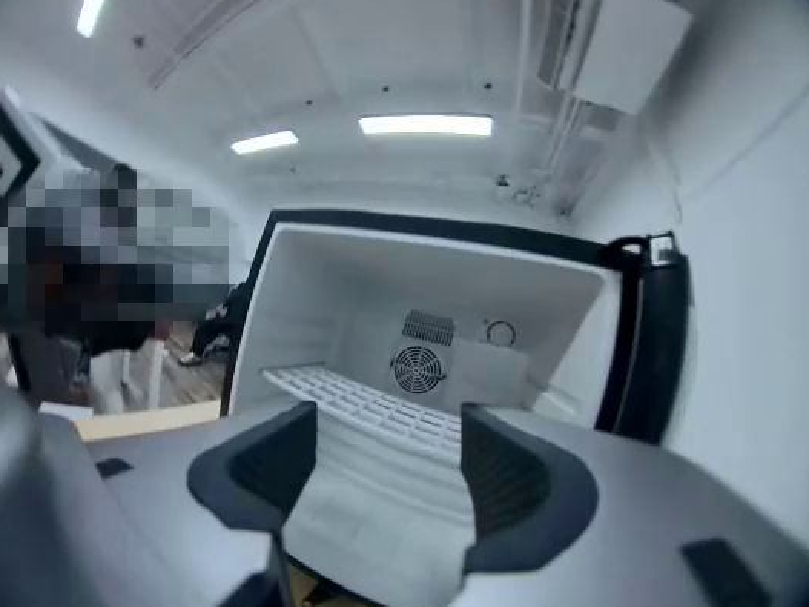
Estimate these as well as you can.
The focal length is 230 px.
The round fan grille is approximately 83 millimetres in width.
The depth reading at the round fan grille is 374 millimetres.
